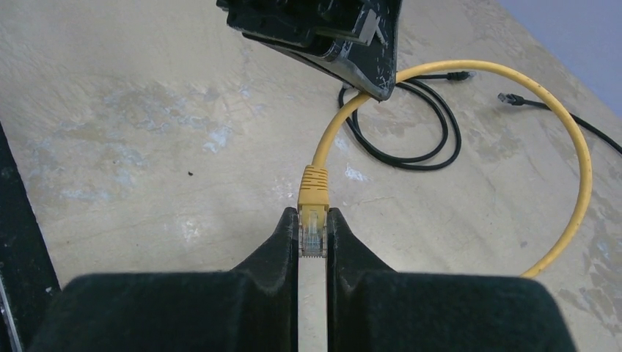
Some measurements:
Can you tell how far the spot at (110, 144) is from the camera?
27.1 cm
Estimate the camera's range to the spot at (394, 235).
29.8 cm
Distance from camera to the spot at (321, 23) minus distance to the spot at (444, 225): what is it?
-21.3 cm
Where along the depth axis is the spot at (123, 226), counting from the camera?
24.4 cm
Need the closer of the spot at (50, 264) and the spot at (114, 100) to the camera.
The spot at (50, 264)
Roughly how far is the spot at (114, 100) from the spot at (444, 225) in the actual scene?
33.5 cm
